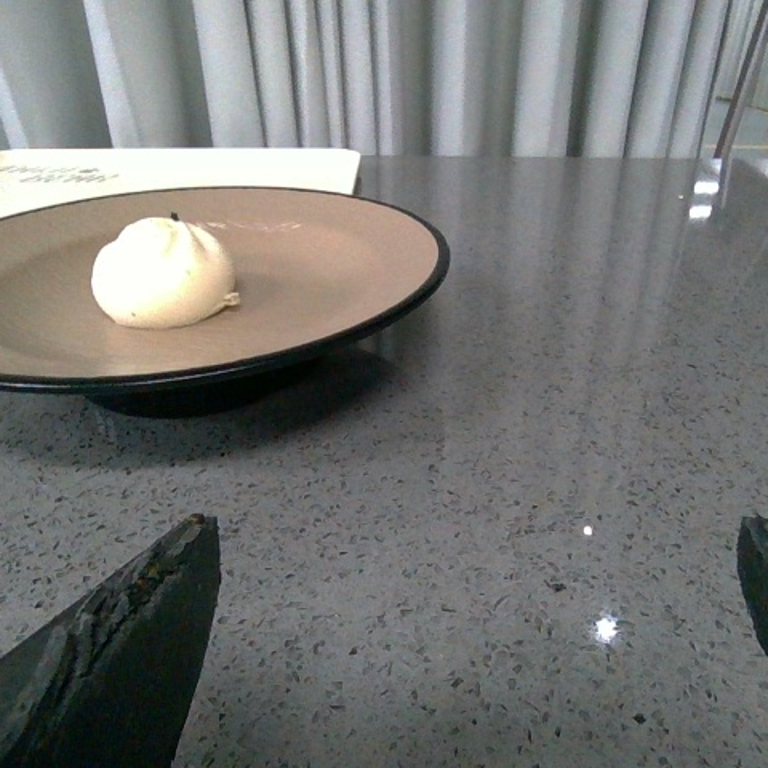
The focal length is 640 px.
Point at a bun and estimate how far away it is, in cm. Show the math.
Pixel: (165, 272)
Edge pixels: (92, 277), (233, 269)
Size in pixels = sqrt((233 - 92)^2 + (277 - 269)^2) = 141 px
True size: about 5.5 cm
Distance = focal length * true size / size in pixels = 640 * 5.5 / 141 = 25.0 cm
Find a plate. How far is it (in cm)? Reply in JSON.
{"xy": [351, 258], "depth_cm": 31.5}
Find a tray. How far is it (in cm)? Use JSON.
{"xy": [95, 175], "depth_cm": 59.1}
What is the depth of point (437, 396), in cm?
26.7
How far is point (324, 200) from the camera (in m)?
0.346
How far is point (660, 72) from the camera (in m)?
0.660
